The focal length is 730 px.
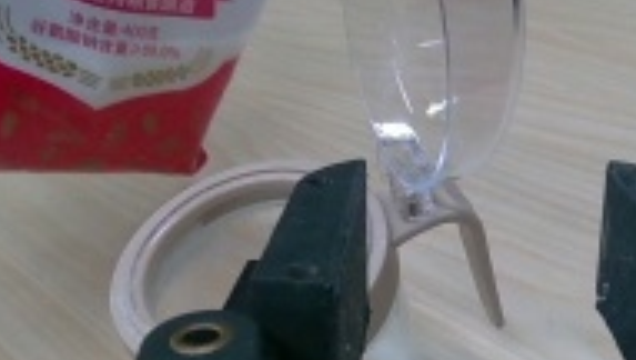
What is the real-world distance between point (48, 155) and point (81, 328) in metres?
0.09

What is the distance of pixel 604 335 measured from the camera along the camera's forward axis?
0.854 feet

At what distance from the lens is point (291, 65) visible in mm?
456

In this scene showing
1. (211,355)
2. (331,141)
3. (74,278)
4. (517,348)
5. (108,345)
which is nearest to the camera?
(211,355)

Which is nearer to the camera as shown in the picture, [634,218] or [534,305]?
[634,218]

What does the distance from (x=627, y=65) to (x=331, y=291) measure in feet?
1.17

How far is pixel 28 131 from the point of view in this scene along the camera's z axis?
0.28m

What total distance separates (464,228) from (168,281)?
0.09m

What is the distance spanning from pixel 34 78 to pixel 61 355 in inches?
4.89

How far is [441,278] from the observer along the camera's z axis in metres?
0.30

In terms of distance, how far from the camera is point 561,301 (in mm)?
277

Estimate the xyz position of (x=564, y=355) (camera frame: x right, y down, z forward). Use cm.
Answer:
(9.1, 6.5, 25.9)

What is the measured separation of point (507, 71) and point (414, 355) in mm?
157

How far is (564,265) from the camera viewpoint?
0.949 feet

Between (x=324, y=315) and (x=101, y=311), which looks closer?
(x=324, y=315)

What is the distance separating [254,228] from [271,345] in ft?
0.54

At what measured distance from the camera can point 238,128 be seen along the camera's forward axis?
418 mm

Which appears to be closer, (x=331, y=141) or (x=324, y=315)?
(x=324, y=315)

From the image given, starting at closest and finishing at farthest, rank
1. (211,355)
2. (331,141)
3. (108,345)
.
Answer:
(211,355) → (108,345) → (331,141)

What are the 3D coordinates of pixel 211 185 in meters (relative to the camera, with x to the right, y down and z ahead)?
(-0.032, 0.002, 0.233)

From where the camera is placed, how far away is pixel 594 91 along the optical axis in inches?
14.42

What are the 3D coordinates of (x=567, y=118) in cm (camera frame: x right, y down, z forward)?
(12.8, -3.2, 35.6)

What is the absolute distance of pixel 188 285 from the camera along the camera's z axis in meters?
0.23
